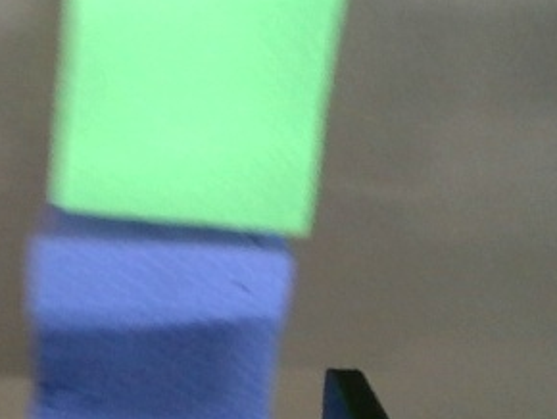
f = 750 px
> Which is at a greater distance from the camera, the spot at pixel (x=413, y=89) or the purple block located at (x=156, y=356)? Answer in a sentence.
In terms of distance to the camera, between the spot at pixel (x=413, y=89) and the purple block located at (x=156, y=356) the larger belongs to the spot at pixel (x=413, y=89).
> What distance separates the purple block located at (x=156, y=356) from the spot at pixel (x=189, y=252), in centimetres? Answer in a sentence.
The estimated distance from the spot at pixel (x=189, y=252) to the purple block located at (x=156, y=356) is 2.6 centimetres.
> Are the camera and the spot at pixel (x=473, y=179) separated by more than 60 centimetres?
no
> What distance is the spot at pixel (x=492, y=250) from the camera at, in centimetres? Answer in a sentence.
Measured from the camera, the spot at pixel (x=492, y=250) is 25.7 centimetres away.
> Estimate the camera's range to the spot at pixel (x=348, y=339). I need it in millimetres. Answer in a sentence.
Looking through the camera, the spot at pixel (x=348, y=339) is about 260 millimetres away.
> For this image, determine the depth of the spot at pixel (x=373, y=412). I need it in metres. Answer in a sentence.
The spot at pixel (x=373, y=412) sits 0.139 metres from the camera.
